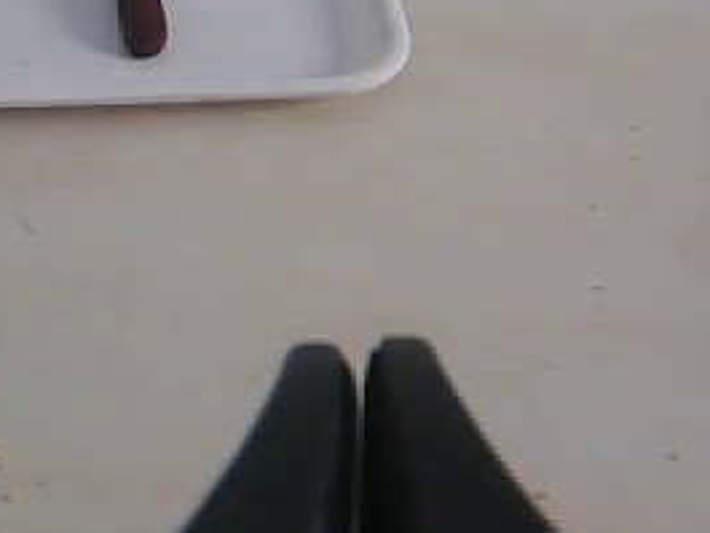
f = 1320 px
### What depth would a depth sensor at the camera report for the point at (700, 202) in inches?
16.2

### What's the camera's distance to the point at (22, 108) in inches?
16.6

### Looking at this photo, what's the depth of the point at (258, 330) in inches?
14.3

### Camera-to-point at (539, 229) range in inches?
15.7

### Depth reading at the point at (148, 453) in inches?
13.1

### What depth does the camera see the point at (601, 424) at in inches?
13.7

